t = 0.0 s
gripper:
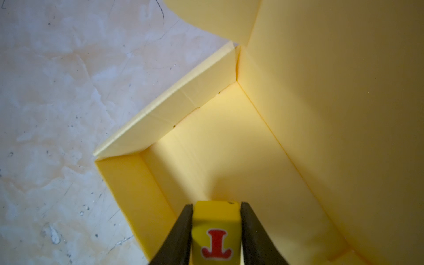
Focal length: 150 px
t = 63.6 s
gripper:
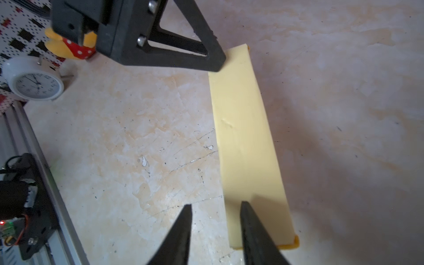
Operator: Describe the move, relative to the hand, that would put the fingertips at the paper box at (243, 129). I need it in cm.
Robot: right 2.3, then up 3.6, then forward 4.0
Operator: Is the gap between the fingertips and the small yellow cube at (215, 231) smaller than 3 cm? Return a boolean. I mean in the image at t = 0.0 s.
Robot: true
